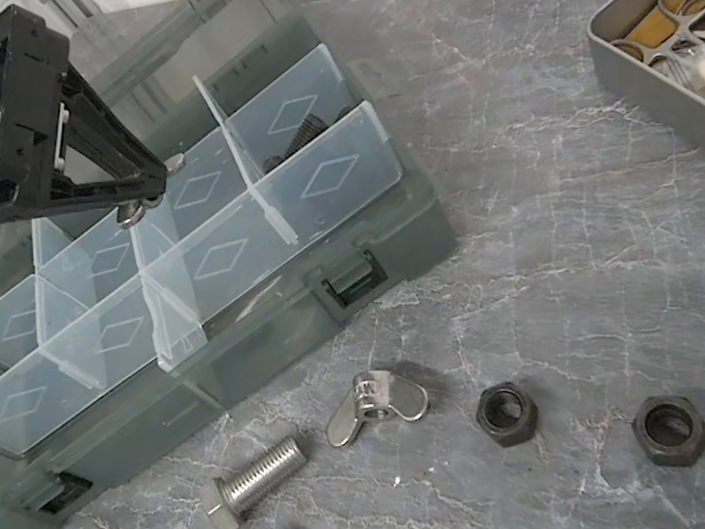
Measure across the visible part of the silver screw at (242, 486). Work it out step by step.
Real size ≈ 5.0 cm
Endpoints: (211, 518), (294, 436)
Apparent size = sqrt((294 - 211)^2 + (518 - 436)^2) = 117 px
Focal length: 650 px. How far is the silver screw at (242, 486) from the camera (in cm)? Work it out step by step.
Distance = focal length * real size / apparent size = 650 * 5.0 / 117 = 27.8 cm
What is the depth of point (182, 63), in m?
0.556
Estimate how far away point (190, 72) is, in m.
0.542
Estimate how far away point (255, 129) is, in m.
0.389
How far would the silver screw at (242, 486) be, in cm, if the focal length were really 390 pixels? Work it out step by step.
Distance = focal length * real size / apparent size = 390 * 5.0 / 117 = 16.7 cm
